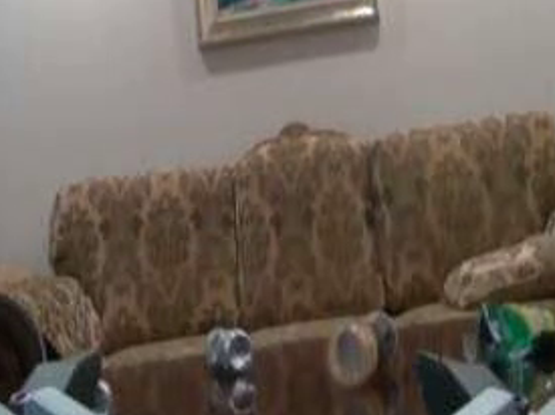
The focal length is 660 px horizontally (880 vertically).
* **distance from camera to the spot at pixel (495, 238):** 2.45m
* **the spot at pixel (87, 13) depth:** 2.89m
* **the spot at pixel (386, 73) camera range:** 2.88m
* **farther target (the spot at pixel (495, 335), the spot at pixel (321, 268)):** The spot at pixel (321, 268)
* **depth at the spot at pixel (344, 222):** 2.52m
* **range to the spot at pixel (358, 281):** 2.47m
